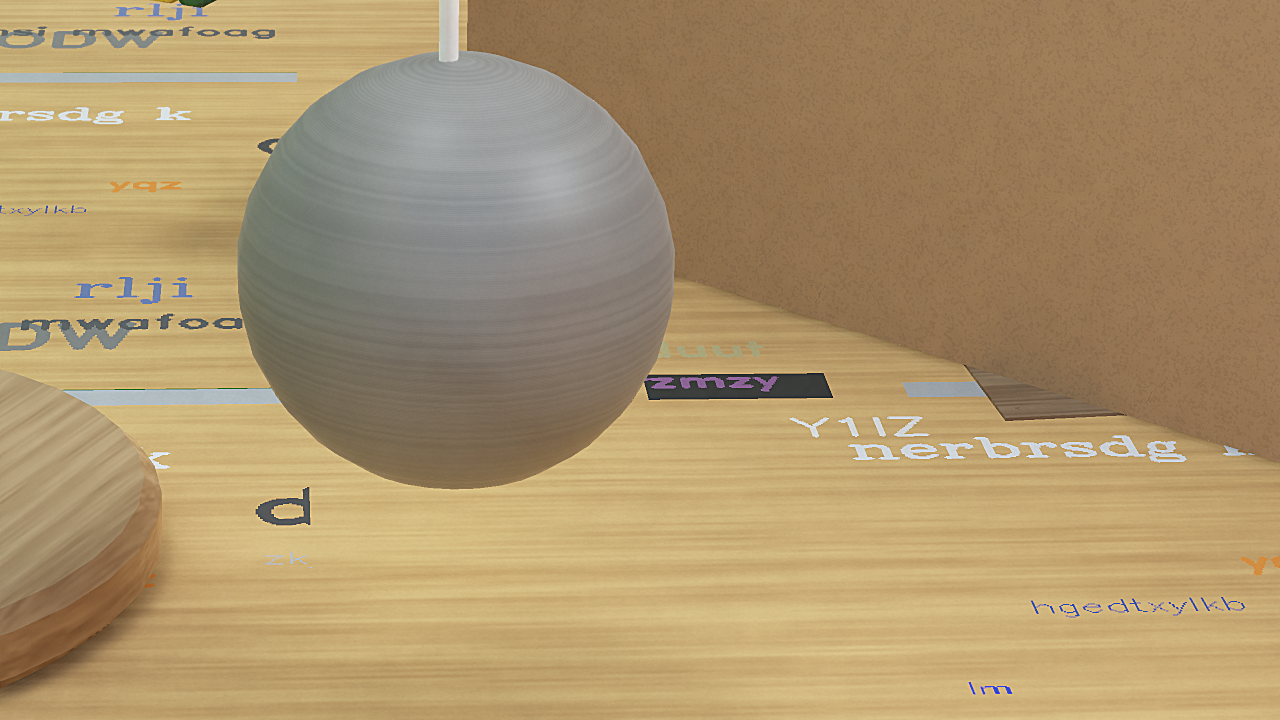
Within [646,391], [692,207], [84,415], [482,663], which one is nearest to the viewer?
[482,663]

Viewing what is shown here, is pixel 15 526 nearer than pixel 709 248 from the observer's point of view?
Yes

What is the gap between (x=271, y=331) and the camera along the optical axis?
0.510 meters

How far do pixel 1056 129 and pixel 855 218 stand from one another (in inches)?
2.16

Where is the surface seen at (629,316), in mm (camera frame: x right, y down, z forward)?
(-2, -6, 509)

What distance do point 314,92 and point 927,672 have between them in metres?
0.334

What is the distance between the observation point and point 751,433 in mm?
666

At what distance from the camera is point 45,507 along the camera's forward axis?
1.938 feet

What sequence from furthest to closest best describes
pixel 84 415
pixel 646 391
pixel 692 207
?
pixel 692 207, pixel 646 391, pixel 84 415

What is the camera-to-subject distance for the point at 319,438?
0.521m

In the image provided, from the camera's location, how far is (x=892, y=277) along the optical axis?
706 mm

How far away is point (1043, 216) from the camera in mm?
678

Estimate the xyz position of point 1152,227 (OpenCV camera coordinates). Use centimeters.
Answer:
(9.8, -2.5, 66.3)

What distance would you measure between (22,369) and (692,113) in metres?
0.150

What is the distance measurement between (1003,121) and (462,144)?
0.204m

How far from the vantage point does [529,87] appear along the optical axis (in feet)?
1.678

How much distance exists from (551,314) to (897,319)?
220 mm

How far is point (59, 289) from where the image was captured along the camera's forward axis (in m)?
0.726

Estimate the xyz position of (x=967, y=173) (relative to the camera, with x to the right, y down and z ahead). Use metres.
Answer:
(0.065, -0.037, 0.687)

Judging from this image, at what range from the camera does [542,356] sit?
50.0 centimetres

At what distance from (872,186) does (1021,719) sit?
0.564 ft

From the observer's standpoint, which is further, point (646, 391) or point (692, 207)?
point (692, 207)
